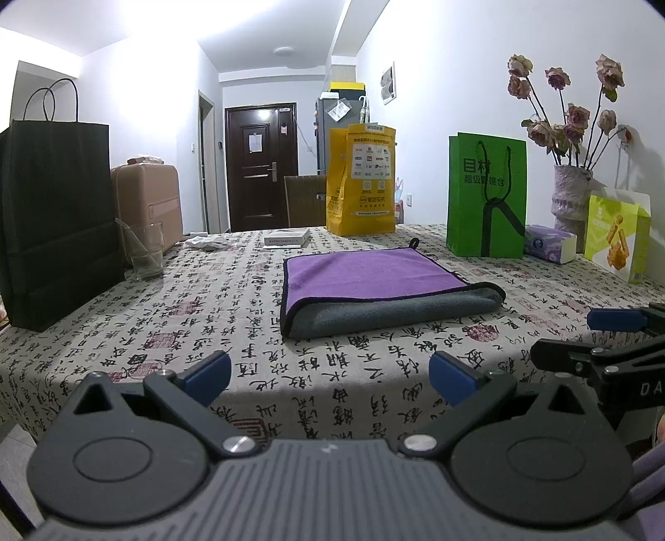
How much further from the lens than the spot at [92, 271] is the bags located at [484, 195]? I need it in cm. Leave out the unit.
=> 14.8
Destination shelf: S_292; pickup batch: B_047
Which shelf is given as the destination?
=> The destination shelf is S_292.
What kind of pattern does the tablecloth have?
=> It is covered in dark written characters on a light background, with some reddish marks.
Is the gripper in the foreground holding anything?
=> No, its jaws are open and there is nothing between them.
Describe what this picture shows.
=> A gripper faces a table in a home, with a purple and grey cloth in the middle, several bags, a brown case and a vase of flowers around it, and a dark door behind.
